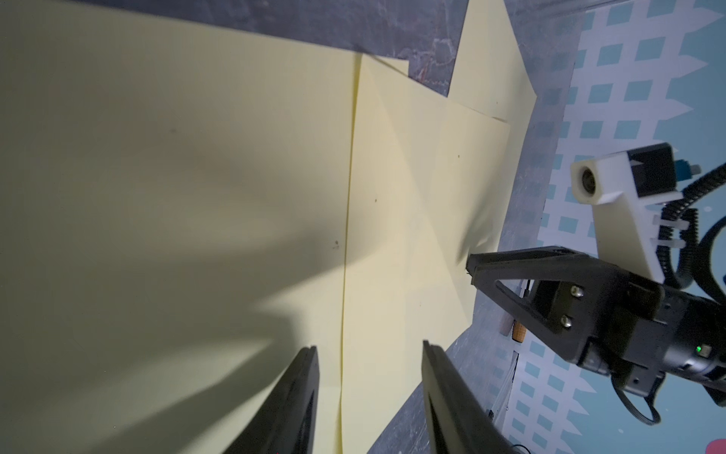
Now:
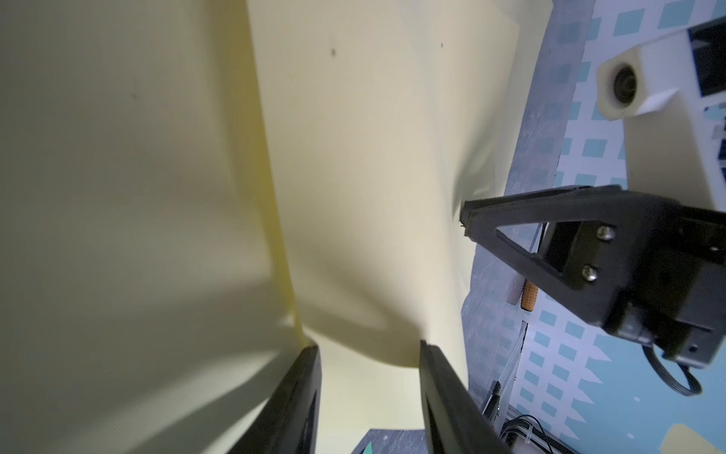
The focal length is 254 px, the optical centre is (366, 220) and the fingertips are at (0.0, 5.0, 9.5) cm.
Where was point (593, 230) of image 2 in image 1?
[568, 289]
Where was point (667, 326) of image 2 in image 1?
[618, 363]
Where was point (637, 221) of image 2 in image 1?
[599, 284]
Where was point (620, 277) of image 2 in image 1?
[587, 326]
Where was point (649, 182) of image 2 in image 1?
[607, 254]
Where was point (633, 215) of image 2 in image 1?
[596, 279]
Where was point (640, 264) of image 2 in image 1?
[601, 317]
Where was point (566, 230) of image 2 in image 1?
[549, 287]
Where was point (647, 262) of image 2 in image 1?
[605, 315]
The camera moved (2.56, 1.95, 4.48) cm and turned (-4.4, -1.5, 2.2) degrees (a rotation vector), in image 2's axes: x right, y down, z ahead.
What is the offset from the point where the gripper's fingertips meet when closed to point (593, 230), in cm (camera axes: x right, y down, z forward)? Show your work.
Match in image 1: (568, 289)
Lens distortion: small, but non-square pixels can throw off triangulation
Estimated depth ≈ 12.9 cm
Right of the camera = (x − centre x) × depth ÷ focal length = (593 − 366) × 12.9 ÷ 254 = 11.5 cm
Down from the camera = (y − centre y) × depth ÷ focal length = (230 − 220) × 12.9 ÷ 254 = 0.5 cm
Offset = (right, down, depth) − fingertips = (11.5, 0.5, 12.9) − (0.0, 5.0, 9.5) = (11.5, -4.5, 3.4) cm
If I closed now, would that point be between the fingertips? no
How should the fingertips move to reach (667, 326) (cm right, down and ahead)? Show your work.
Match in image 1: (618, 363)
Lens distortion: small
Without the rotation = (618, 363) rotated by (4.4, 1.5, -2.2) degrees = (626, 332)
Parallax in x = 626 − 667 = -41 px
Pixels from centre = 626 − 366 = 260 px
Depth = (focal length × move right − pixels from centre × move ahead) ÷ parallax = (254 × 2.56 − 260 × 4.48) ÷ (-41) = (650.24 − 1164.8) ÷ (-41) = -514.56 ÷ (-41) = 12.6 cm
Right of the camera ≈ 15.0 cm
Down from the camera ≈ 5.0 cm
Offset = (right, down, depth) − fingertips = (15.0, 5.0, 12.6) − (0.0, 5.0, 9.5) = (15.0, 0.0, 3.1) cm
If I closed now, would that point be between the fingertips? no
